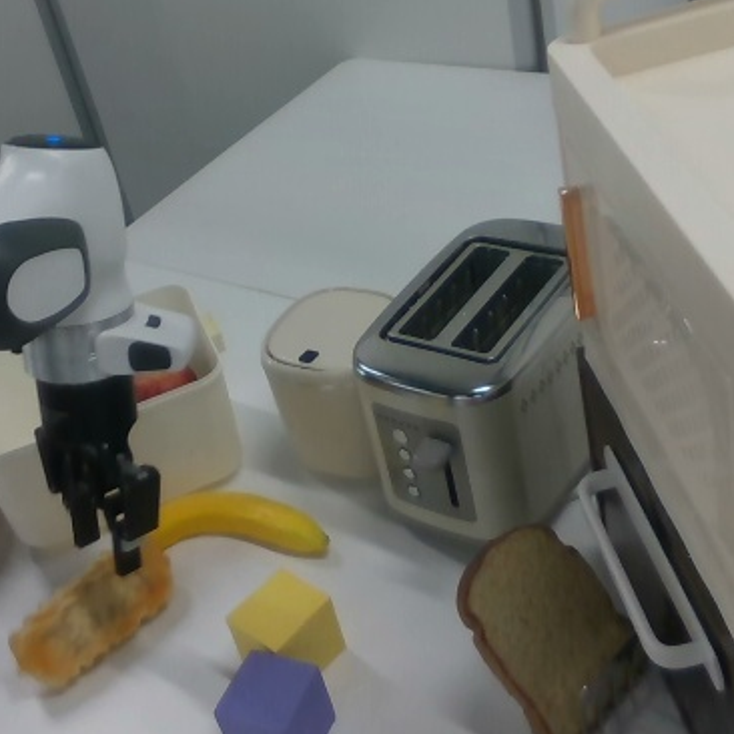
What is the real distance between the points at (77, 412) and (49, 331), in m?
0.070
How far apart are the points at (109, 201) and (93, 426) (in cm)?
17.4
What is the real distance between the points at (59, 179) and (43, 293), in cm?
8.4
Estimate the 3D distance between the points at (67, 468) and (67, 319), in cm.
15.1
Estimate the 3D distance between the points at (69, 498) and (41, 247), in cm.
27.8
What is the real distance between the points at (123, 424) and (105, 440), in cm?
1.9
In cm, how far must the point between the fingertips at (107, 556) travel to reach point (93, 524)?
3.2
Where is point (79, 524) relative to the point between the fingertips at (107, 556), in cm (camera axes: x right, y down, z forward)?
-2.5, -2.5, 0.7
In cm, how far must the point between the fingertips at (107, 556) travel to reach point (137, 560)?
4.2
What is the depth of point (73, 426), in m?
0.921
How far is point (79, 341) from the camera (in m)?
0.890
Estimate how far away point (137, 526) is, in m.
0.948
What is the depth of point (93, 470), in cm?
95.0
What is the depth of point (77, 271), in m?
0.840
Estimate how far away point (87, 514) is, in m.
1.018
